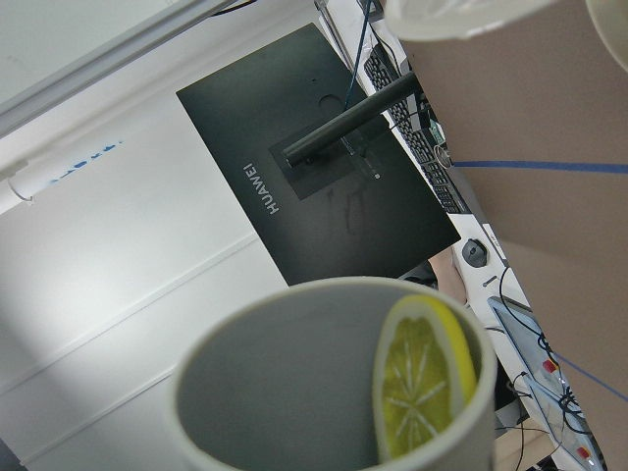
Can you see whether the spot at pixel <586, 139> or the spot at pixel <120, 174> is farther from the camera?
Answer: The spot at pixel <120, 174>.
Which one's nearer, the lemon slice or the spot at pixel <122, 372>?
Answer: The lemon slice.
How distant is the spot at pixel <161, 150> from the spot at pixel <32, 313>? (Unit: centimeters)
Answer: 116 cm.
